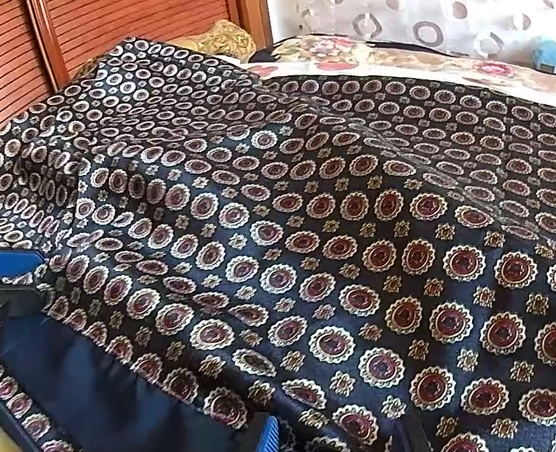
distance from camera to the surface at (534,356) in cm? About 11.9 cm from the camera.
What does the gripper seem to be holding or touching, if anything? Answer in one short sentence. It seems to be touching the dark patterned cloth.
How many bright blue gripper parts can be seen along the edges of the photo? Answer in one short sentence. Two bright blue gripper parts can be seen.
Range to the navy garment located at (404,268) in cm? Approximately 15.5 cm.
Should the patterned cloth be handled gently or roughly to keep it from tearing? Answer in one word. Gently
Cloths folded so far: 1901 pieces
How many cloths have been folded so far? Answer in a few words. 1901 pieces
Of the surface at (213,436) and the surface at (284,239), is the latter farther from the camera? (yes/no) Yes.
